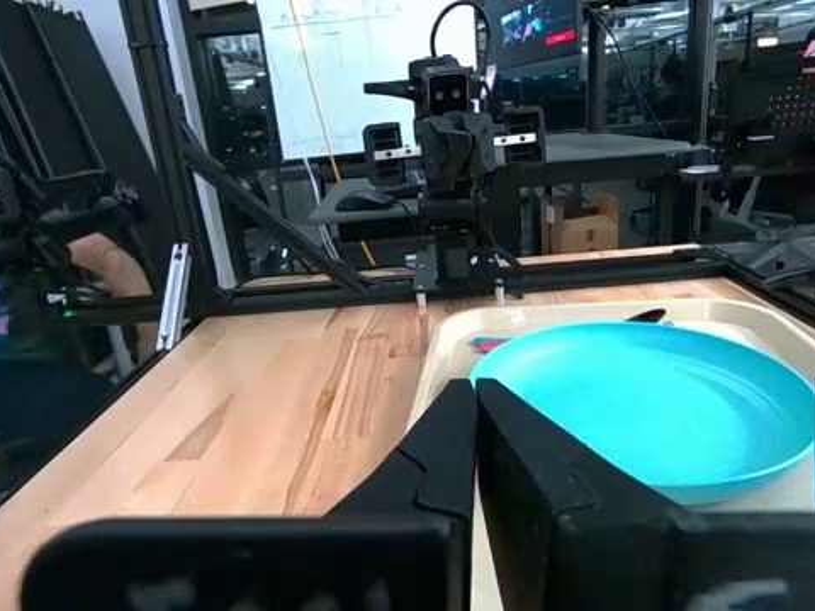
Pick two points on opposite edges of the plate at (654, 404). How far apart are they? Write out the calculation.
Real size ≈ 22.1 cm
Opposite edges: (543, 329), (795, 466)
Size in the image = √((795 - 543)² + (466 - 329)²) = 287 px
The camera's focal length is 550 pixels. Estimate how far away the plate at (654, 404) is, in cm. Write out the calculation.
Distance = focal length × real size / size in the image = 550 × 22.1 / 287 = 42.4 cm
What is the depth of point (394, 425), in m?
0.463
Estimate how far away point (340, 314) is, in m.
0.734
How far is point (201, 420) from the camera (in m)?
0.497
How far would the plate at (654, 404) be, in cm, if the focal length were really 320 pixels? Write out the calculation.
Distance = focal length × real size / size in the image = 320 × 22.1 / 287 = 24.6 cm
